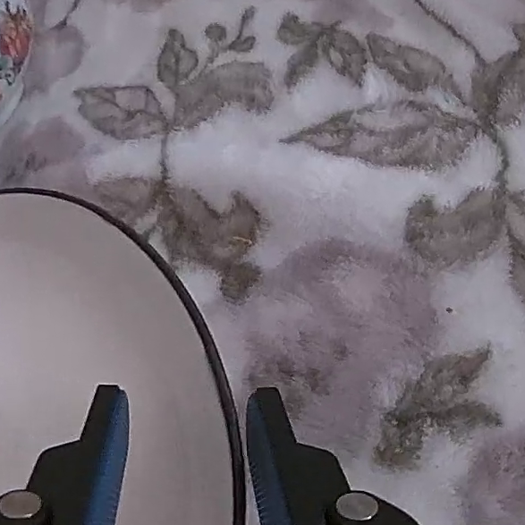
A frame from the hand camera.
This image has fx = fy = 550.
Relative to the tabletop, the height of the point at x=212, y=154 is 0.0 inches.
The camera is 5.4 inches above the tabletop.
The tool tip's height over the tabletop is 0.6 inches.
